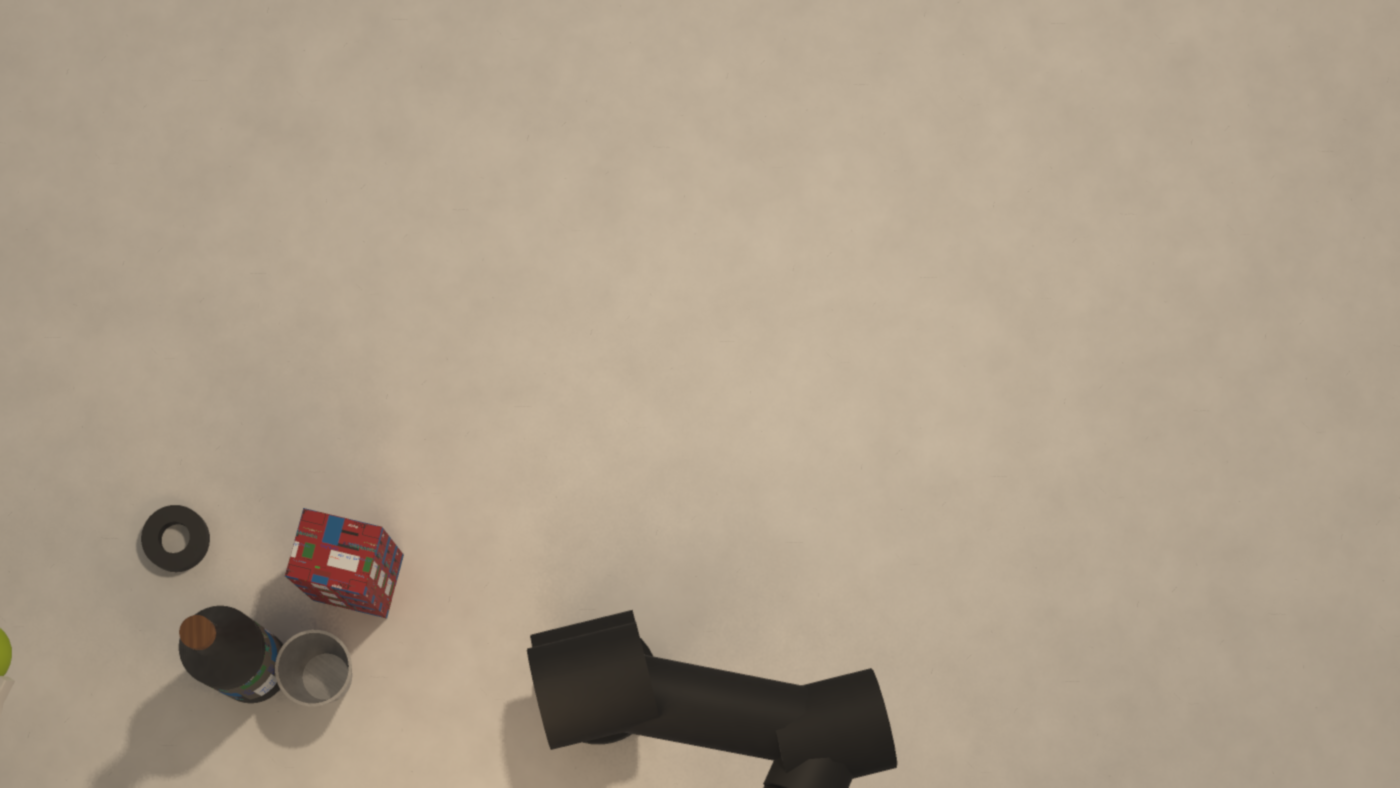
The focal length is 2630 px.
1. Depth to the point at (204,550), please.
2.67 meters
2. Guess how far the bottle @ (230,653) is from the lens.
2.44 meters
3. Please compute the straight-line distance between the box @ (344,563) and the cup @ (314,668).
0.21 meters
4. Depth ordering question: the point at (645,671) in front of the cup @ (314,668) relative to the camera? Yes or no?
yes
